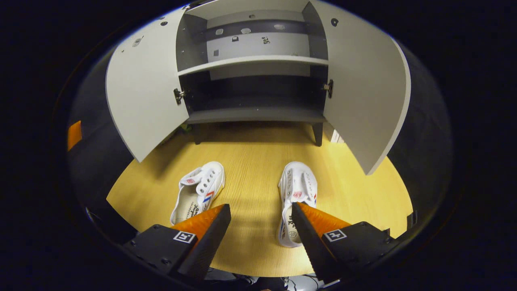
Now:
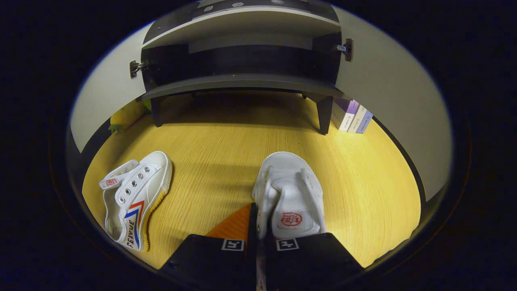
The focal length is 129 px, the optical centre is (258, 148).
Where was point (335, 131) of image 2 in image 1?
[328, 143]
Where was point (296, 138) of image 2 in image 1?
[301, 151]
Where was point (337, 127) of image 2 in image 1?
[329, 140]
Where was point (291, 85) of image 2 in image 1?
[295, 119]
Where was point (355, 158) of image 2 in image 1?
[341, 160]
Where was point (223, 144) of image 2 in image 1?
[254, 156]
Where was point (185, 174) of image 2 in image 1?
[232, 176]
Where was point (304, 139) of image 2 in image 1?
[306, 151]
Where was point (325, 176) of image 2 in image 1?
[319, 172]
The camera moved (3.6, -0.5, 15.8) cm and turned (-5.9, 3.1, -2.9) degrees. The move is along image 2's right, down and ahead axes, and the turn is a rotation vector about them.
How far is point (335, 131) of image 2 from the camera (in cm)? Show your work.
Match in image 1: (328, 143)
Lens distortion: too large to triangulate
Estimated depth ≈ 31.0 cm
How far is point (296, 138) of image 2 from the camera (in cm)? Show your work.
Match in image 1: (301, 151)
Lens distortion: small
Without the rotation = (301, 151) rotated by (5.9, -3.1, 2.9) degrees = (294, 140)
Disparity in x = 294 - 296 = -2 px, too small to triangulate
Estimated depth ≈ 28.1 cm
